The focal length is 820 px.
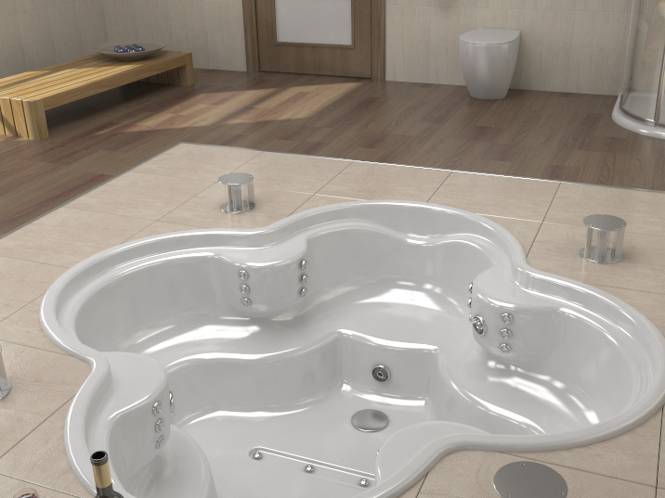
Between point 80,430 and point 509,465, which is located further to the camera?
point 80,430

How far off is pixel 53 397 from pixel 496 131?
297 cm

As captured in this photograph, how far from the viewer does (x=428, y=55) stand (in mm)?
5478

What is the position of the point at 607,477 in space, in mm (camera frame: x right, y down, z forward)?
(638, 530, 1912)

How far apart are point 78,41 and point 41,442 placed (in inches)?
183

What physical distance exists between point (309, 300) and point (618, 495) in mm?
1791

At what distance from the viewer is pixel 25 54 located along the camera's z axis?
561 centimetres

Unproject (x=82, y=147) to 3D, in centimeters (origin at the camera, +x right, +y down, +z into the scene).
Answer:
(-134, -54, 440)

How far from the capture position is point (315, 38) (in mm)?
5770

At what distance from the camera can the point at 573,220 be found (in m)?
3.32

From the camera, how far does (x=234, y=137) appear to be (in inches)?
177

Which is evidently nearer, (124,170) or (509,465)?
(509,465)

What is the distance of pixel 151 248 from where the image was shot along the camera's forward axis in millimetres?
3205

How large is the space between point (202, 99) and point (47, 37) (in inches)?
53.8

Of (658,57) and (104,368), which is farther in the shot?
(658,57)

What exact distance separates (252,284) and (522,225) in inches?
43.1

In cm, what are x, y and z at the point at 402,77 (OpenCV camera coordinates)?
(48, -117, 561)

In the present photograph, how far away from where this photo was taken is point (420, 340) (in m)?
3.25

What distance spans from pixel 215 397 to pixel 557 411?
1304mm

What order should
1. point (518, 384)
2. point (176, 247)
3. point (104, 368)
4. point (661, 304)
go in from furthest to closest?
point (176, 247)
point (518, 384)
point (661, 304)
point (104, 368)

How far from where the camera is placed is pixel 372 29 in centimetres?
555

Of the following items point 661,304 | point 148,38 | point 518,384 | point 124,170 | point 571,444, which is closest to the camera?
point 571,444

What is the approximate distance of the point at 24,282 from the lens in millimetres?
2924
